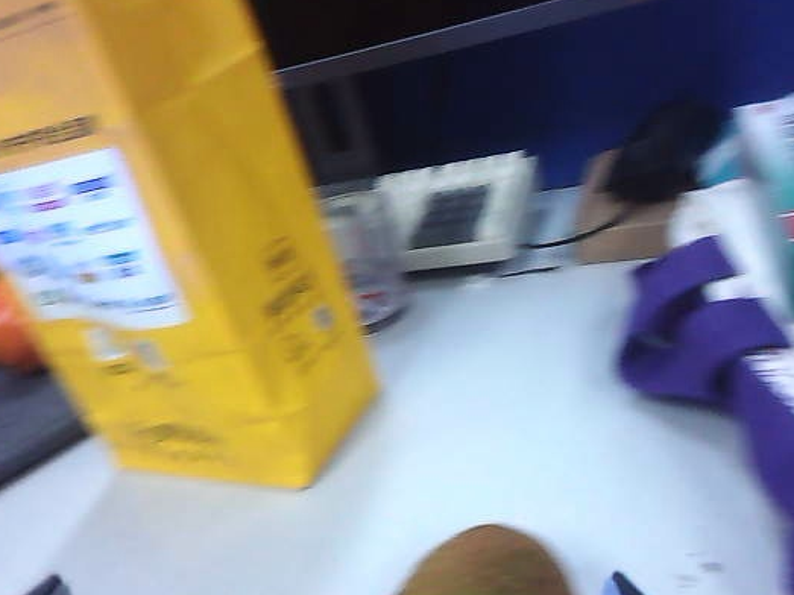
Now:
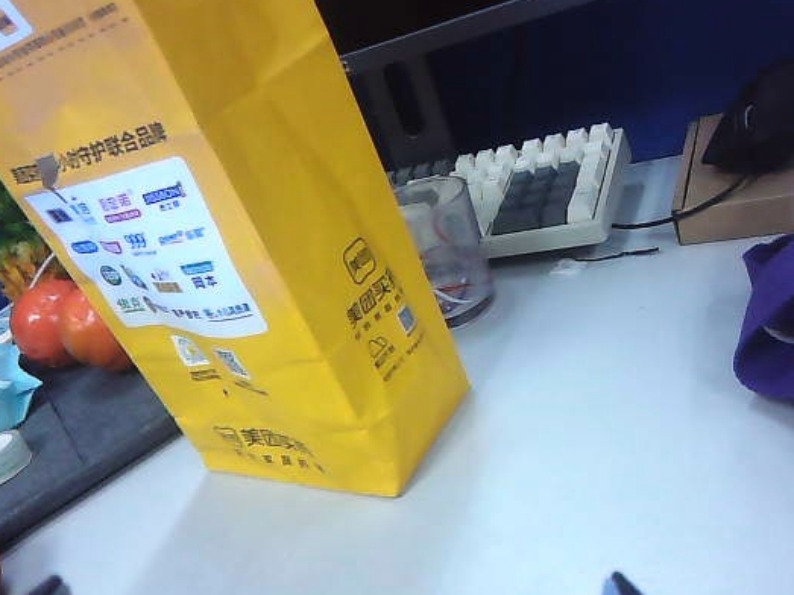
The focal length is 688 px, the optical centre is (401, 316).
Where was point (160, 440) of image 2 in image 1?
[65, 442]
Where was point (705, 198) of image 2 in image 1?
[602, 222]
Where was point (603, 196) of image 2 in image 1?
[511, 217]
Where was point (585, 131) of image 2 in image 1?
[500, 157]
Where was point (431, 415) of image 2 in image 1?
[345, 411]
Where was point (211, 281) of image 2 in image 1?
[134, 271]
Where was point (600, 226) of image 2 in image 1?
[507, 244]
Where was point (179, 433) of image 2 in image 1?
[86, 434]
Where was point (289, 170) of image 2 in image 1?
[217, 169]
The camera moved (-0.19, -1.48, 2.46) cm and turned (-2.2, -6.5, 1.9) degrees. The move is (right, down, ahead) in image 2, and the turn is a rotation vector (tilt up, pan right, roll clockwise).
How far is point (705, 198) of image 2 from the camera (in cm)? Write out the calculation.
Same point in image 1: (602, 222)
Lens distortion: small
Corrected for the turn = (602, 222) rotated by (2.2, 6.5, -1.9) degrees = (688, 182)
Shift in x = 688 - 705 = -17 px
Pixels from centre = 688 - 401 = 287 px
Depth = (focal length · move right - pixels from centre · move ahead) / shift = (688 · (-0.19) - 287 · 2.46) / (-17) = (-130.72 - 706.02) / (-17) = -836.74 / (-17) = 49.2 cm
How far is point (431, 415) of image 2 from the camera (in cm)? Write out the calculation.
Same point in image 1: (345, 411)
Lens distortion: small
Corrected for the turn = (345, 411) rotated by (2.2, 6.5, -1.9) degrees = (426, 384)
Shift in y = 384 - 415 = -31 px
Pixels from centre = 384 - 316 = 68 px
Depth = (focal length · move down - pixels from centre · move ahead) / shift = (688 · (-1.48) - 68 · 2.46) / (-31) = (-1018.24 - 167.28) / (-31) = -1185.52 / (-31) = 38.2 cm
